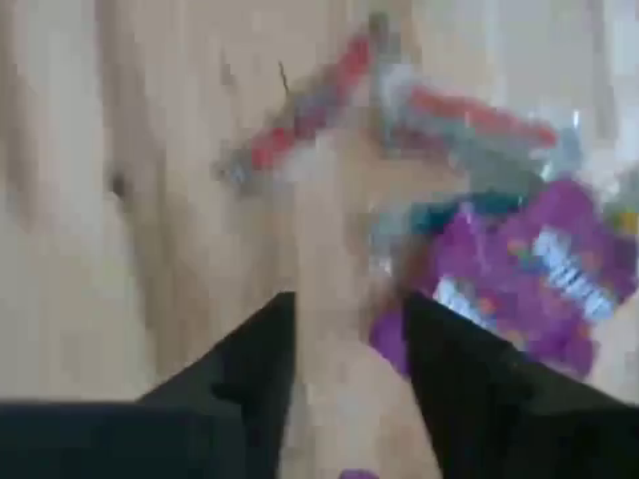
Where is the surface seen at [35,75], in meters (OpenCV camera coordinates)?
(-0.078, -0.045, 0.116)

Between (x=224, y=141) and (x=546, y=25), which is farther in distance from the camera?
(x=546, y=25)

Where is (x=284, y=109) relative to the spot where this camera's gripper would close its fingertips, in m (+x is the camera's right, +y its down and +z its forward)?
(-0.021, -0.062, 0.032)

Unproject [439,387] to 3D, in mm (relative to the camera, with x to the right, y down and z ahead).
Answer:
(24, 29, 85)

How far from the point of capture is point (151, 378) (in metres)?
0.123

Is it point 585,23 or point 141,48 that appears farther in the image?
point 585,23

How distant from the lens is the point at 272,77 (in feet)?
0.461

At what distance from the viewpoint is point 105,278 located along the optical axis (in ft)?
0.386

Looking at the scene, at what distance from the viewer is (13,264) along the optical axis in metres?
0.109

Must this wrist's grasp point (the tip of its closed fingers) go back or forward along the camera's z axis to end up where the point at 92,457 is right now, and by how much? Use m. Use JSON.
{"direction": "back", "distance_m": 0.074}

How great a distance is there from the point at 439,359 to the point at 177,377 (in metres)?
0.049

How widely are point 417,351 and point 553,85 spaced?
145mm

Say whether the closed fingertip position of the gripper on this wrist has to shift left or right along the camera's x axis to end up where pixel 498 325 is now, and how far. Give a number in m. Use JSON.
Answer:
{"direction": "right", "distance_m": 0.059}

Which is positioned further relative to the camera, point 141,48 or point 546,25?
point 546,25

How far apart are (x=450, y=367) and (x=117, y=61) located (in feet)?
0.396

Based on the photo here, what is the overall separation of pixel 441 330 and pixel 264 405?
3.8 centimetres

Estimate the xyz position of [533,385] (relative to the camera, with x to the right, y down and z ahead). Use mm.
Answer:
(30, 21, 61)

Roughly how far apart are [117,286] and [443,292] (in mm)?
108

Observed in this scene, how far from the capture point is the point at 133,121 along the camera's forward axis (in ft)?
0.410

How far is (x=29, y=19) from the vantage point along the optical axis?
11.4cm

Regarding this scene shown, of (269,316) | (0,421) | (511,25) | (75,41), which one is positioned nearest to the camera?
(0,421)

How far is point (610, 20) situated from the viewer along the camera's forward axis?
7.72 inches

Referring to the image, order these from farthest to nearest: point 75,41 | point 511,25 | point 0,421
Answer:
point 511,25 > point 75,41 > point 0,421

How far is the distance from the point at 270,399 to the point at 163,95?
98mm

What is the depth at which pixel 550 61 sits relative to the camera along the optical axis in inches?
7.13

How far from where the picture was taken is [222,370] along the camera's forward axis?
0.214ft

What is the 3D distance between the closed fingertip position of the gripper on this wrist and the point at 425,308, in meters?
0.021
